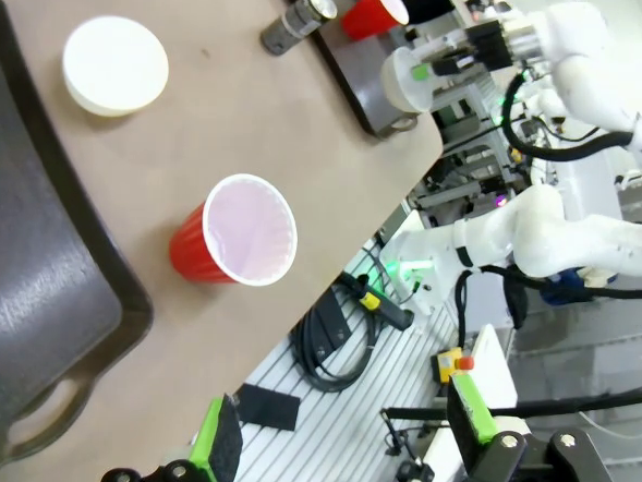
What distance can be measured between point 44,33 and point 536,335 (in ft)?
13.331

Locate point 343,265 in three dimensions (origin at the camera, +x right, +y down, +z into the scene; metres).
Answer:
(0.033, 0.035, 0.572)

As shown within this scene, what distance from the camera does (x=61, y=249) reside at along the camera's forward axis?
0.969 ft

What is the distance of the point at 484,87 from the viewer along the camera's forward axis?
2094mm

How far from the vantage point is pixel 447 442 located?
84.3cm

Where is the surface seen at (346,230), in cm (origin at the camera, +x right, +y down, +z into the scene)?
(3.7, -1.5, 59.0)

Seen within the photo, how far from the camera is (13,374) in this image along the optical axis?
0.239 meters

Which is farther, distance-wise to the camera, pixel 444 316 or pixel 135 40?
pixel 444 316

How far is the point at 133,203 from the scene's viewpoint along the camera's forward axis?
359 millimetres

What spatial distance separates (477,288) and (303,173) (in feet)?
6.408

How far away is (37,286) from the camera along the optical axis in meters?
0.272

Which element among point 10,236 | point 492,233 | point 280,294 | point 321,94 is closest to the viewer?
point 10,236

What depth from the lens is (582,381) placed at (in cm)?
289.6

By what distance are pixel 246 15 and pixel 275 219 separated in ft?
1.205

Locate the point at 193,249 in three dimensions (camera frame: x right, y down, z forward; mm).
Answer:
(-109, 7, 328)

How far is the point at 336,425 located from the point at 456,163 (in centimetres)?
221.4

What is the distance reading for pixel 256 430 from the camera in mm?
562

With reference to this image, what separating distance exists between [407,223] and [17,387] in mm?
906

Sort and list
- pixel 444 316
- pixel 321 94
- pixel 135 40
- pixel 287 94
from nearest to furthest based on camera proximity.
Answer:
pixel 135 40 → pixel 287 94 → pixel 321 94 → pixel 444 316

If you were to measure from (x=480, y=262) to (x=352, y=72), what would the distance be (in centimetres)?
48.5

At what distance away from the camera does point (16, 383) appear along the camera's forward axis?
239 mm

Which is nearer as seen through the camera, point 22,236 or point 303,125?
point 22,236
